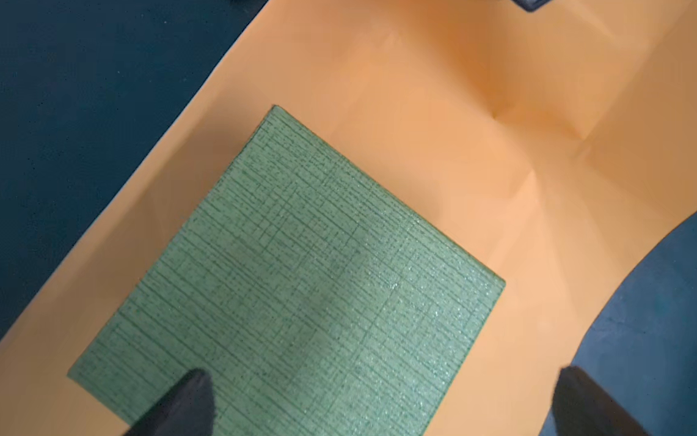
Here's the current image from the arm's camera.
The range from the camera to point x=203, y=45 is 26.2 cm.
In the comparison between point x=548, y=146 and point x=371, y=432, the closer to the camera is point x=371, y=432.
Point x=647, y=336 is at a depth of 25.5 cm.
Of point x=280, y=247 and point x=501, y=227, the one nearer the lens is point x=280, y=247.
